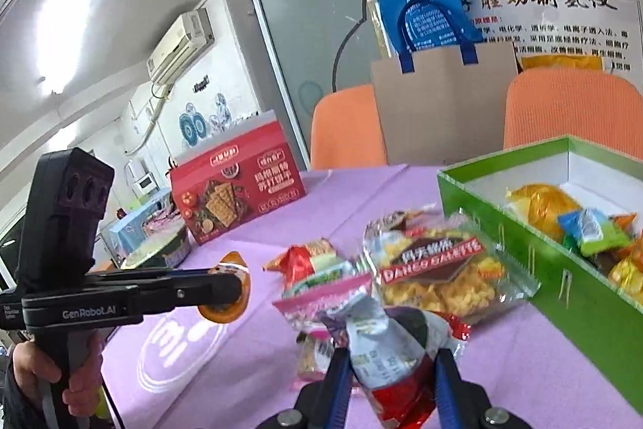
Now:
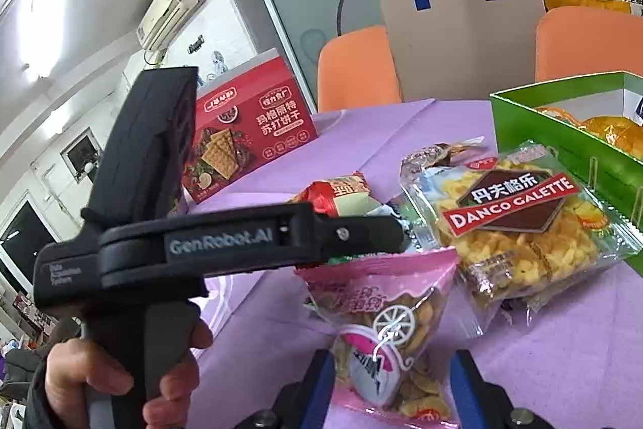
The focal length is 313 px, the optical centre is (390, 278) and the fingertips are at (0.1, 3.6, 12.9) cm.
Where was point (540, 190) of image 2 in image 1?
[453, 252]
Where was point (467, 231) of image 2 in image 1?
[394, 282]
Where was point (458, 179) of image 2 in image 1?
[396, 244]
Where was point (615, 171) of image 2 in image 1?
[517, 234]
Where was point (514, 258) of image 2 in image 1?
[422, 301]
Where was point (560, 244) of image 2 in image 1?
[462, 291]
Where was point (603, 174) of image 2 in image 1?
[508, 236]
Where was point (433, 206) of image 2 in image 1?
[376, 264]
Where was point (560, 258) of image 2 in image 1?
[459, 301]
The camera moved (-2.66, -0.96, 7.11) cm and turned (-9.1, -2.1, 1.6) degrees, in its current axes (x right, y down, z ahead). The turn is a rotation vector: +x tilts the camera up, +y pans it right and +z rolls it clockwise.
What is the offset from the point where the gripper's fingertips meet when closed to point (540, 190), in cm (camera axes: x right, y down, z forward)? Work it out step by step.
In image 1: (453, 252)
Lens distortion: too large to triangulate
Depth by eye ≈ 15.1 cm
Right of the camera ≈ 8.1 cm
Down from the camera ≈ -4.8 cm
Offset = (right, down, depth) − fingertips = (8.1, -4.8, 15.1) − (0.1, 3.6, 12.9) = (8.0, -8.4, 2.2) cm
Is that point where the fingertips would close? no
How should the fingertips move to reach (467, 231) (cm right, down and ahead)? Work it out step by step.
In image 1: (394, 282)
Lens distortion: small
Corrected for the turn = (394, 282) rotated by (9.1, 2.1, -1.6) degrees = (405, 232)
Parallax in x = 405 − 467 = -62 px
Pixels from centre = 405 − 390 = 15 px
Depth = (focal length × move right − pixels from centre × move ahead) ÷ parallax = (313 × (-2.66) − 15 × 7.11) ÷ (-62) = (-832.58 − 106.65) ÷ (-62) = -939.23 ÷ (-62) = 15.1 cm
Right of the camera ≈ 3.9 cm
Down from the camera ≈ -2.4 cm
Offset = (right, down, depth) − fingertips = (3.9, -2.4, 15.1) − (0.1, 3.6, 12.9) = (3.8, -6.0, 2.2) cm
Is that point where the fingertips would close? no
